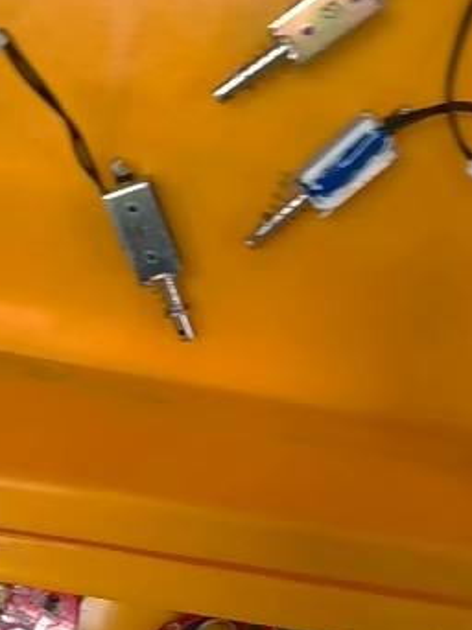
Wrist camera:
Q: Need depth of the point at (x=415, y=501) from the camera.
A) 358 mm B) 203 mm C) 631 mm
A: B
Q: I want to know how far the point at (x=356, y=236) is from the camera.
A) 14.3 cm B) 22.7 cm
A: B
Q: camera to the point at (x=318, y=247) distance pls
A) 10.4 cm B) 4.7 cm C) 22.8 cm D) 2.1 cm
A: C
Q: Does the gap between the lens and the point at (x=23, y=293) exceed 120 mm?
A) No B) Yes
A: B
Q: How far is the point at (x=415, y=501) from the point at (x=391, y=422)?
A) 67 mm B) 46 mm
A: B
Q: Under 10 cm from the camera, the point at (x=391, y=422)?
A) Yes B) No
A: B
